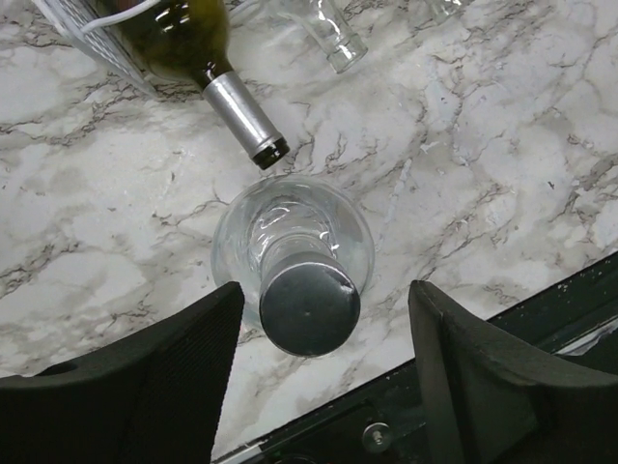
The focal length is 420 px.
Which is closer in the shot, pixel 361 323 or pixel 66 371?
pixel 66 371

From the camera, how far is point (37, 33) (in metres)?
0.336

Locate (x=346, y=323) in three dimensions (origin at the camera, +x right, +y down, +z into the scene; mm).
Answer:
(12, 30, 136)

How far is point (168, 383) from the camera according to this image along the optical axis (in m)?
0.087

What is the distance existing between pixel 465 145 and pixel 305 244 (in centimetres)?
26.1

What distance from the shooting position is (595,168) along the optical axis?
38.1cm

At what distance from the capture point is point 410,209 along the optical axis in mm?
372

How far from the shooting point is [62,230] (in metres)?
0.354

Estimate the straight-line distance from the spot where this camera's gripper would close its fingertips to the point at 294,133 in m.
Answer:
0.234

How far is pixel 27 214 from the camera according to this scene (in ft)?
1.150

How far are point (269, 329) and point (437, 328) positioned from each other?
5.5 centimetres

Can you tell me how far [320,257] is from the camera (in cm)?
13.8

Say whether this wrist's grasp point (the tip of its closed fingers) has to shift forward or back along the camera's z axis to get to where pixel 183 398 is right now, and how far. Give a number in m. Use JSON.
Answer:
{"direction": "back", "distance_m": 0.053}

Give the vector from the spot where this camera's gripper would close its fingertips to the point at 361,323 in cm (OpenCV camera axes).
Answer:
(4.3, 6.3, 23.2)

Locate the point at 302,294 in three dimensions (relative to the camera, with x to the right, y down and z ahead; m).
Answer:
(-0.002, 0.020, 0.134)

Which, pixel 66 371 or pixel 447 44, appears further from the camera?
pixel 447 44

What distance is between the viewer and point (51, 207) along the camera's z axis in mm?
351

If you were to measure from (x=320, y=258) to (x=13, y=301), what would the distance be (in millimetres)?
331

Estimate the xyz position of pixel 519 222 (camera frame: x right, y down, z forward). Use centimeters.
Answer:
(20.0, -0.9, 38.2)

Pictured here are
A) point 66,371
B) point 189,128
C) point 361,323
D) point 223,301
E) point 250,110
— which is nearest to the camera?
point 66,371

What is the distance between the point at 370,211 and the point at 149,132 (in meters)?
0.194

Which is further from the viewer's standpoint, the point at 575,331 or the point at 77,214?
the point at 575,331

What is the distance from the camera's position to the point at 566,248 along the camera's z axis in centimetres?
38.8

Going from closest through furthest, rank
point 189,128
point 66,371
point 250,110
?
point 66,371
point 250,110
point 189,128

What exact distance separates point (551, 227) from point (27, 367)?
0.482 m

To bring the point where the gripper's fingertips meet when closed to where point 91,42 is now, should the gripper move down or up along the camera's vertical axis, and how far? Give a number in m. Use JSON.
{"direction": "up", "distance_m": 0.120}

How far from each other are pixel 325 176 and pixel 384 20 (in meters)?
0.141
